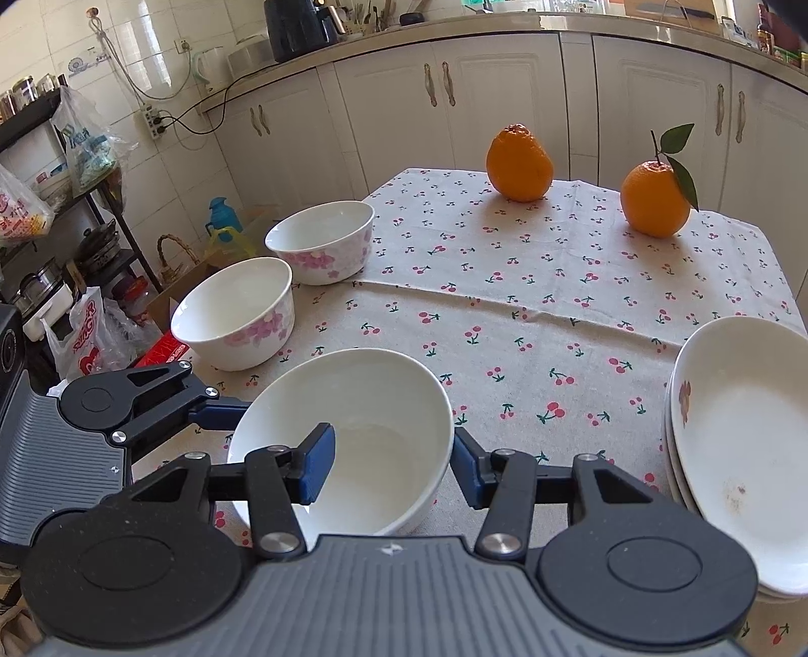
Which vertical edge of the frame is the closest one to the cardboard box at (217, 261), left or right?
left

Which side of the cardboard box at (217, 261) would you tap to send it toward the middle of the picture, left or right?
left

